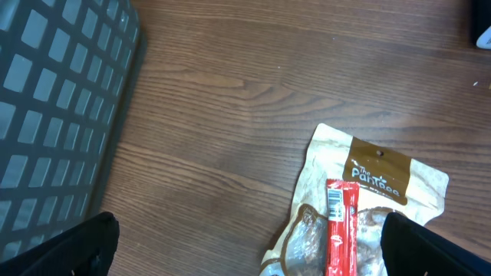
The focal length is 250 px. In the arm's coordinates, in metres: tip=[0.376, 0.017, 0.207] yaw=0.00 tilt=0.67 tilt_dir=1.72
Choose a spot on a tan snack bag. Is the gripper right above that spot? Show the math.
Tan snack bag: pixel (403, 185)
Going straight down, the gripper lands at: (266, 202)
Offset right in the image ≈ 0.150 m
Offset up in the image ≈ 0.021 m
Image right, in the arm's axes = (cos(yaw), sin(yaw)) = (cos(0.00), sin(0.00)) = (1.000, 0.000)
Image up, in the arm's axes = (-sin(yaw), cos(yaw)) = (0.000, 1.000)
Move = offset right × image right + offset up × image up = 0.150 × (1.000, 0.000) + 0.021 × (0.000, 1.000) = (0.150, 0.021) m
Target = tip + move = (0.376, 0.017) + (0.150, 0.021) = (0.526, 0.038) m
Length of the move = √(0.150² + 0.021²) = 0.151 m
Lined up (within 0.02 m)? 0.151 ≥ 0.02, so no
